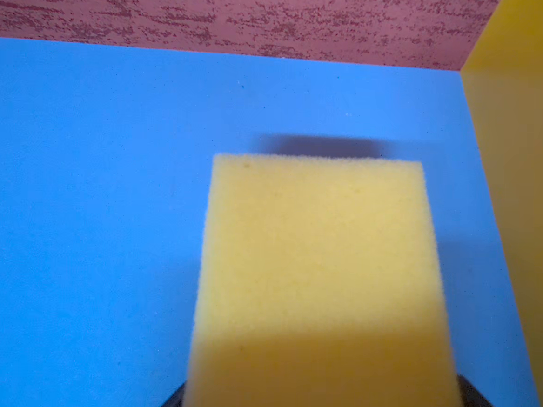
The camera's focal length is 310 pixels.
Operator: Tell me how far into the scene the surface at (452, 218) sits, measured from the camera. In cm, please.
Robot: About 12.3cm from the camera.
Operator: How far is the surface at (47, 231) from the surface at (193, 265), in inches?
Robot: Roughly 2.2in in a straight line.
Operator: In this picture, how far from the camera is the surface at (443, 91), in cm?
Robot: Close to 15.4cm.
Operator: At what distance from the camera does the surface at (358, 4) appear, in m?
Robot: Depth: 0.304m.
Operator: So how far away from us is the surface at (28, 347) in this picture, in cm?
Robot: Roughly 11.4cm from the viewpoint.
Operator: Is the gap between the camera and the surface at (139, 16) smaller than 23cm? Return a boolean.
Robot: False
